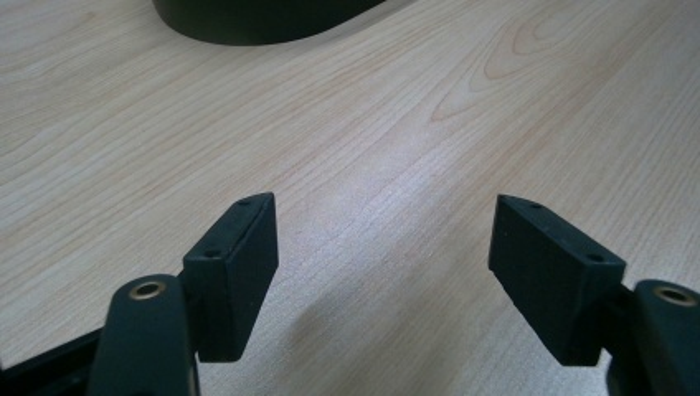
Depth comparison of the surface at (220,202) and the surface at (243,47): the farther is the surface at (243,47).
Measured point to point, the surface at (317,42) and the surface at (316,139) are 3.1 inches apart.
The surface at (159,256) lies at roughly 5.1 inches from the camera.
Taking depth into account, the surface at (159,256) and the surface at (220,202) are 1.2 inches apart.
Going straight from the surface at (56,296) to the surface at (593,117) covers 9.2 inches.
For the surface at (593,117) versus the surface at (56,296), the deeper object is the surface at (593,117).
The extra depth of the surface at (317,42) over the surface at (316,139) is 1.8 inches.
